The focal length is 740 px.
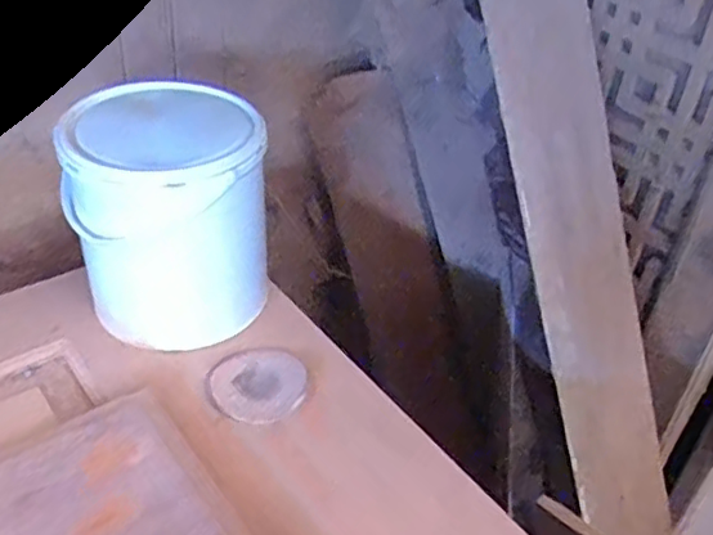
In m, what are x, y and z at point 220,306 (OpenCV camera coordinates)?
(-0.128, 0.037, 0.702)

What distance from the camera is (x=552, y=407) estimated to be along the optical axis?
84.4 cm

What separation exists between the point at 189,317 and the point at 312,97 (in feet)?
1.636

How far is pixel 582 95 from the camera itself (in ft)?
2.601

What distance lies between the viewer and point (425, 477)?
1.963 ft

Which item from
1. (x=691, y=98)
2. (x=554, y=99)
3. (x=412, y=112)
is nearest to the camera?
(x=554, y=99)

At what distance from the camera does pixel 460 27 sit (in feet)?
2.534

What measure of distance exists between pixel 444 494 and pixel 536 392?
0.988 ft

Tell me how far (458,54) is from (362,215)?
1.294 ft

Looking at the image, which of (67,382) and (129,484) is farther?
(67,382)

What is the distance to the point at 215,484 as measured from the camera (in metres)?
0.571

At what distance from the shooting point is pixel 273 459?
0.605 meters

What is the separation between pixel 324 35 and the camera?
1.027m

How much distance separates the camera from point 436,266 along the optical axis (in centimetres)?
107.0

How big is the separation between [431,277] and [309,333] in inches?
15.65

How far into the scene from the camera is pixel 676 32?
86.0 centimetres

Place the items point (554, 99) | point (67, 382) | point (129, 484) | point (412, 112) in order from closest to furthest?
point (129, 484) < point (67, 382) < point (554, 99) < point (412, 112)

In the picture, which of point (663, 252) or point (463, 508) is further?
point (663, 252)

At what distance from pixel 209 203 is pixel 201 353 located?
0.161 metres

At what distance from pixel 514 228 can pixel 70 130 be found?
452 mm

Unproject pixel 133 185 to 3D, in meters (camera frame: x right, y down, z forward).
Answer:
(-0.180, -0.066, 0.597)

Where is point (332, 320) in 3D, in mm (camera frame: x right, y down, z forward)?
(-41, 93, 1286)

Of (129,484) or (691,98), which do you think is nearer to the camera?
(129,484)
